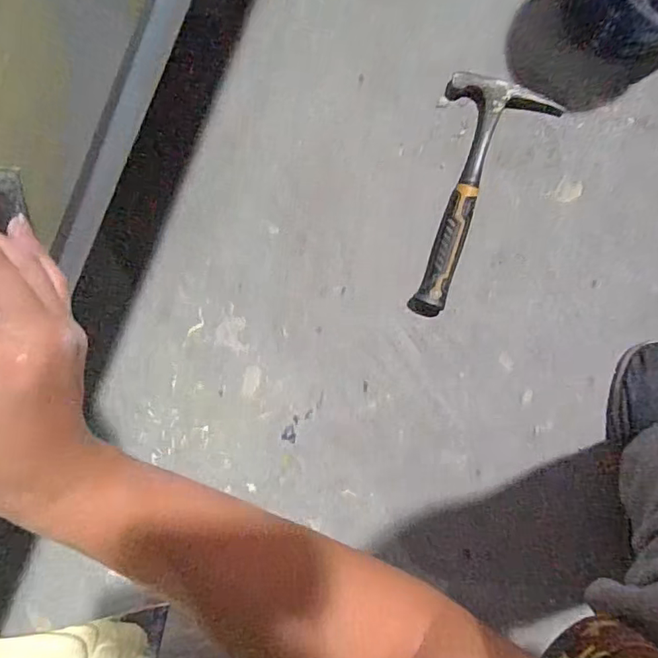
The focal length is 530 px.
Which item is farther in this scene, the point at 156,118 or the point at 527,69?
the point at 156,118

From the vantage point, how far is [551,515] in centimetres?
59.9

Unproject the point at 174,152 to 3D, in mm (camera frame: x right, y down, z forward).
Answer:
(-197, -225, 672)

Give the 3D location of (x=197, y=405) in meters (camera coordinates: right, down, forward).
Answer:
(-0.168, 0.097, 0.671)

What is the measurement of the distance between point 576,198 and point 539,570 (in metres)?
0.42

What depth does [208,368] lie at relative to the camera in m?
0.67

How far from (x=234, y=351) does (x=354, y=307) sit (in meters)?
0.16

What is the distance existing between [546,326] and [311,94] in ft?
1.31

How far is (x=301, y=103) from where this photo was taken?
0.66m

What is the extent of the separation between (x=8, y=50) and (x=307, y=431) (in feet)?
1.61

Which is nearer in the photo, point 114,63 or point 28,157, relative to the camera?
point 28,157

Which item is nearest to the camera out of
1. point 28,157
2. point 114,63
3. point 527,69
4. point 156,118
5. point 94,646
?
point 94,646

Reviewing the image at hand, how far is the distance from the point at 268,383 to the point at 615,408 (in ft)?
1.31

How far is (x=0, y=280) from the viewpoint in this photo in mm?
230

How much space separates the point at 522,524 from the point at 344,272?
35.8cm

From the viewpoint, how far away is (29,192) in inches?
12.75

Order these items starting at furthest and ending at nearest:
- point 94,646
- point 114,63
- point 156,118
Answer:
point 156,118 → point 114,63 → point 94,646

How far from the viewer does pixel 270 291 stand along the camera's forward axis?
0.66m

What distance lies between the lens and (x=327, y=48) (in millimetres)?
648

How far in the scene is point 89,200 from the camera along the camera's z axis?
414 mm

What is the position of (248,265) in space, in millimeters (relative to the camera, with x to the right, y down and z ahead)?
(-102, -80, 666)

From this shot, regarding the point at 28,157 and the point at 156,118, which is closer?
the point at 28,157

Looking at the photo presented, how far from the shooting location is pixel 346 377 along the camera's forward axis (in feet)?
2.11
